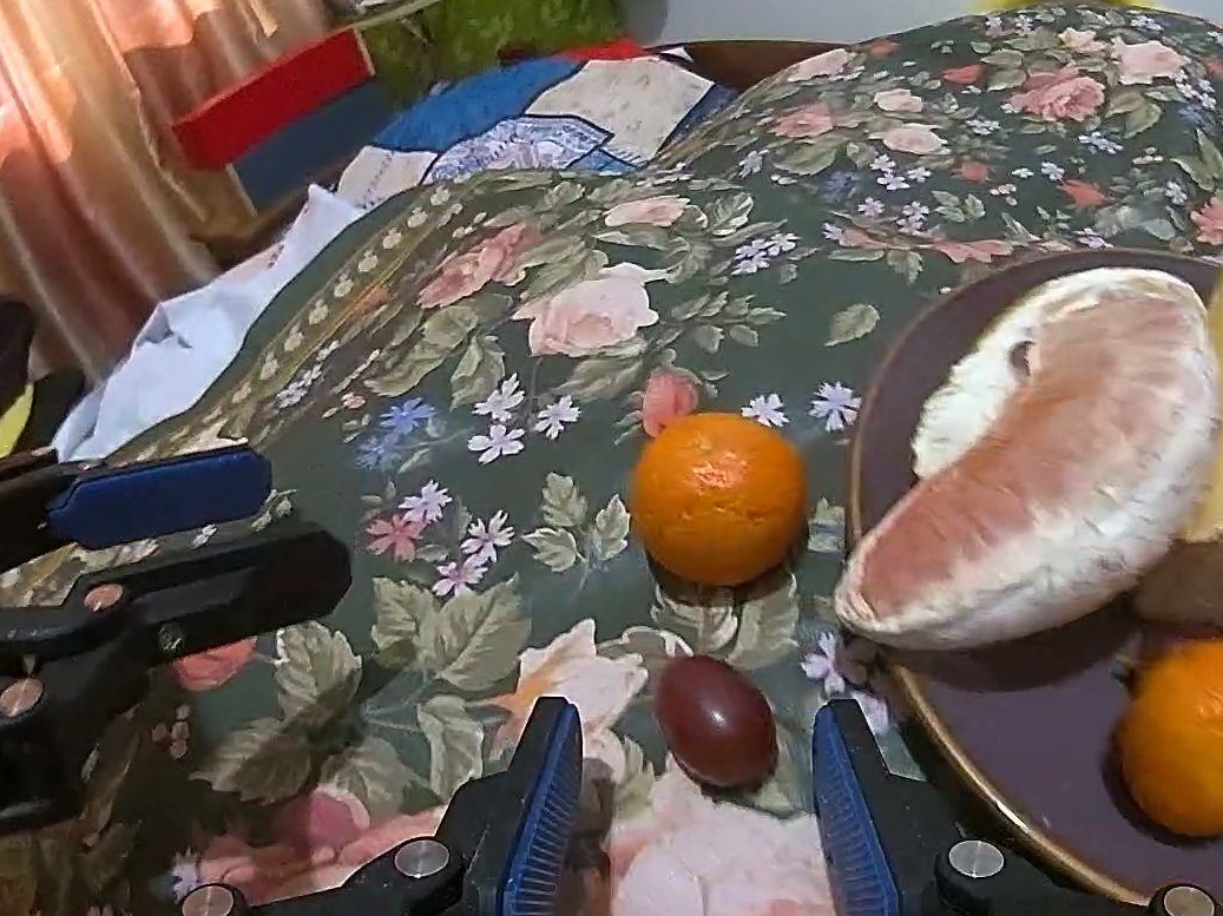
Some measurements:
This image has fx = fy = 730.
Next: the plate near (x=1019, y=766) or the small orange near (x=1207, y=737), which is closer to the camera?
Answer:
It's the small orange.
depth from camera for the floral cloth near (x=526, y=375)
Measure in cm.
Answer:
About 20.5 centimeters.
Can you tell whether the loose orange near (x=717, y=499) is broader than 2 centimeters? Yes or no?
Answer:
yes
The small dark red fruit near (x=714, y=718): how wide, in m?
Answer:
I'd say 0.020 meters.
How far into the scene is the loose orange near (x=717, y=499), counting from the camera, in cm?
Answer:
It's roughly 14.2 centimeters from the lens.
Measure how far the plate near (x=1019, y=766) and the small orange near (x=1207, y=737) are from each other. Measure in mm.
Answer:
About 34 millimeters.
